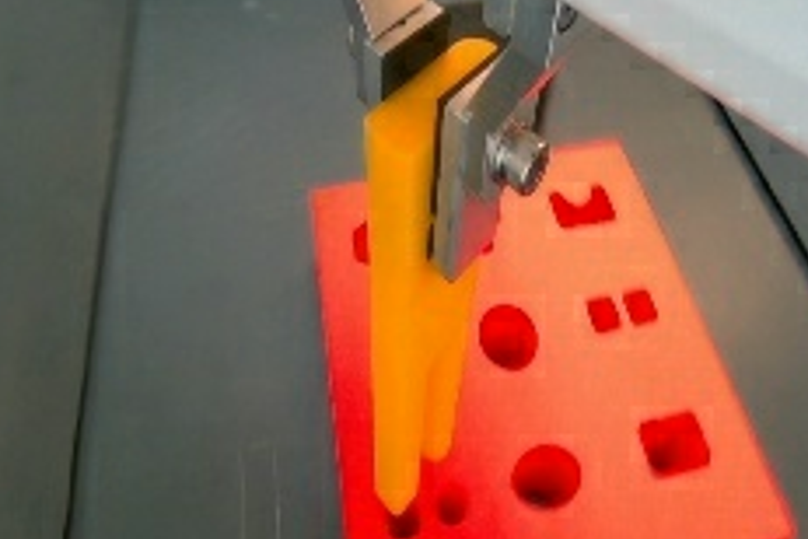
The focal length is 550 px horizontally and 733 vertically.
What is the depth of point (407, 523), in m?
0.300
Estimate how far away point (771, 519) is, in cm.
28.2
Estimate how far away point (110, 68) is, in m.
0.492
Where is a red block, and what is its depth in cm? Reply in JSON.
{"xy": [589, 470], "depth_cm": 29.2}
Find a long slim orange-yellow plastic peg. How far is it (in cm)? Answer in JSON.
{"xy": [421, 320], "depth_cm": 15.8}
